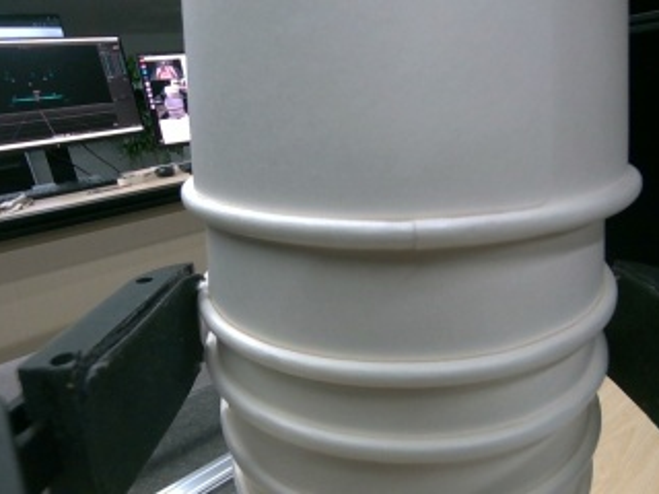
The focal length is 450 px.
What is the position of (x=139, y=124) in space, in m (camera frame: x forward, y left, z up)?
(1.657, 0.678, 0.439)

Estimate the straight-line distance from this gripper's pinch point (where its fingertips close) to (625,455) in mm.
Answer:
370

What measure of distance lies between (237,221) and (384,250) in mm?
21

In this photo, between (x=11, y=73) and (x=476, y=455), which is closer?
(x=476, y=455)

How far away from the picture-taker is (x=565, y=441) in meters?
0.067

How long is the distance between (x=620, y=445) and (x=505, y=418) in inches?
15.93

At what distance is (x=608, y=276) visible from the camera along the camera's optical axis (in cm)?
7.0

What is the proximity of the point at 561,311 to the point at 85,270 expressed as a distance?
56.53 inches

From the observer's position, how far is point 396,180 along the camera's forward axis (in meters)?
0.053

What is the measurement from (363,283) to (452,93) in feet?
0.082

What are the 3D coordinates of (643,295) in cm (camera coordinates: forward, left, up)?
(7.6, -5.7, -0.9)

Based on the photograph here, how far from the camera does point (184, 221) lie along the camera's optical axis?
1.425m

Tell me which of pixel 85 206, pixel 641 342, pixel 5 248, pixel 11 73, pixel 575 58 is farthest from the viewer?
pixel 11 73

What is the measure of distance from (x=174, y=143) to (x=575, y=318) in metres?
1.803

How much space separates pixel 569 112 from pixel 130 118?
1.802 metres

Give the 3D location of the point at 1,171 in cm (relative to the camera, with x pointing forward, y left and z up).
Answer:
(320.7, 221.9, 51.0)

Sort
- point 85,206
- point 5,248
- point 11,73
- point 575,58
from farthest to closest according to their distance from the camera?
1. point 11,73
2. point 5,248
3. point 85,206
4. point 575,58

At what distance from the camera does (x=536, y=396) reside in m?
0.061

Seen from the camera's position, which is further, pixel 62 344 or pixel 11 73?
pixel 11 73

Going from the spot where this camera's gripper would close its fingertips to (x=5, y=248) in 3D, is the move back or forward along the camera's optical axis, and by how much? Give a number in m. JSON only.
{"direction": "forward", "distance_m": 1.085}

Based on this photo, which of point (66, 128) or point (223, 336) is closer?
point (223, 336)

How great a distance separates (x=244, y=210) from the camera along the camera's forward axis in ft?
0.205

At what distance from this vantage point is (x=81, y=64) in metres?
1.537

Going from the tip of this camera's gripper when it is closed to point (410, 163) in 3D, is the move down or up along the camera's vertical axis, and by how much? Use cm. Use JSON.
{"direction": "up", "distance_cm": 1.7}

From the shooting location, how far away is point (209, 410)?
1.523 metres

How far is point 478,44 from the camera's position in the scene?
0.161ft

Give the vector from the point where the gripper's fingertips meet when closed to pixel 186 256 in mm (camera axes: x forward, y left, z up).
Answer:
(1334, 465, -22)
